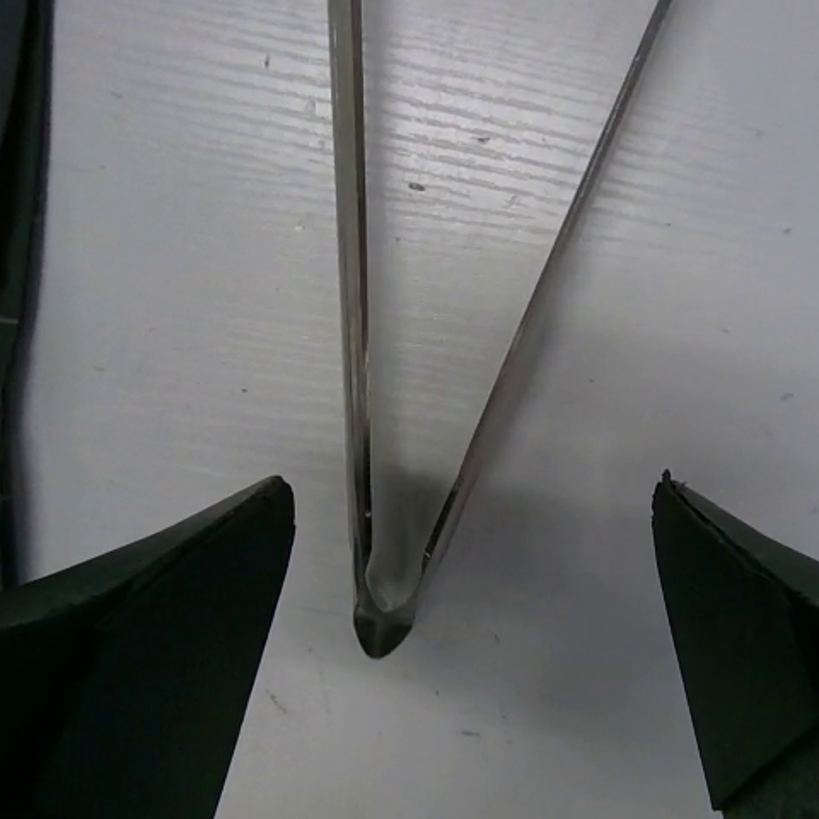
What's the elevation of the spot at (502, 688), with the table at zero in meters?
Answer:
0.000 meters.
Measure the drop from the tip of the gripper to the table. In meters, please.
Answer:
0.052 meters.
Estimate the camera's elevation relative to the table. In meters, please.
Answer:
0.193 meters.
